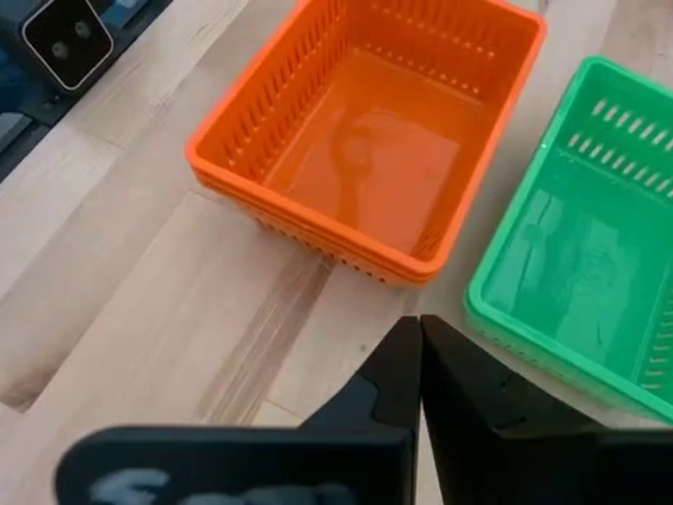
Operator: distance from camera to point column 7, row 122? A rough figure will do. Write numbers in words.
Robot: Twenty-seven centimetres.
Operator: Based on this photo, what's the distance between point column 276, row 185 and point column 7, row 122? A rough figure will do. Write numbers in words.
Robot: Sixteen centimetres.
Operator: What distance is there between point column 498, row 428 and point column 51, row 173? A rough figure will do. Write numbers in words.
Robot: Twenty-seven centimetres.
